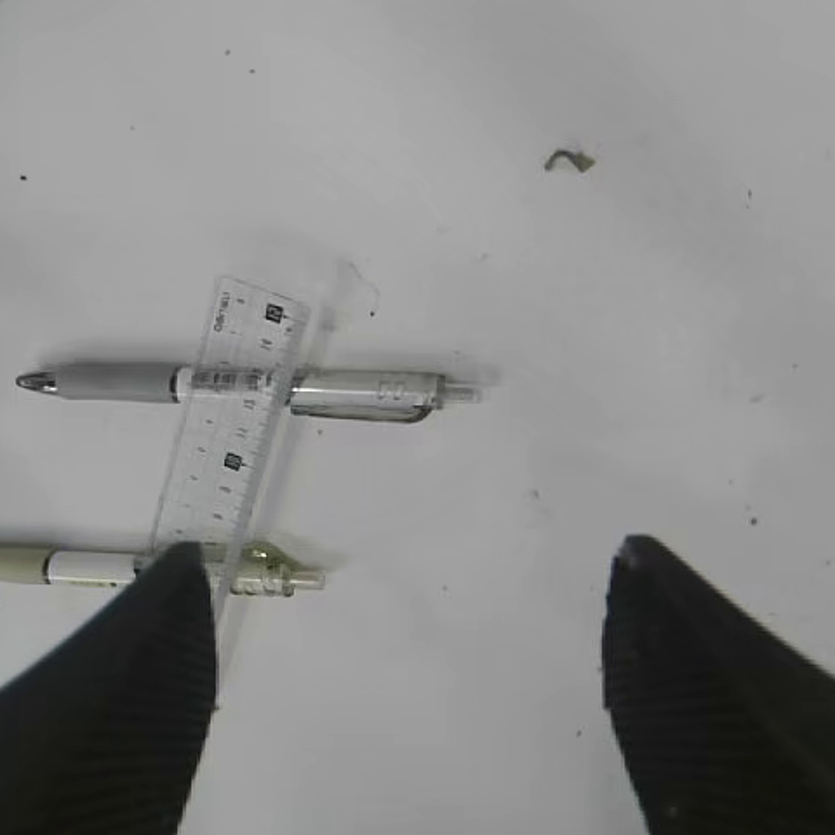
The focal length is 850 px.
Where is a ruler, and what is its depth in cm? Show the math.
Position in the image: (256, 326)
Endpoints: (178, 432), (266, 458)
Size in pixels = √((266 − 178)² + (458 − 432)²) = 92 px
Real size ≈ 3.1 cm
Depth = focal length × real size / size in pixels = 850 × 3.1 / 92 = 28.6 cm
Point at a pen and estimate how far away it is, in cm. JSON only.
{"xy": [352, 395], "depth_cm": 26.0}
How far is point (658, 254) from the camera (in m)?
0.243
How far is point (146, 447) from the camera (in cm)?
28.5
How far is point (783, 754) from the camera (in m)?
0.070
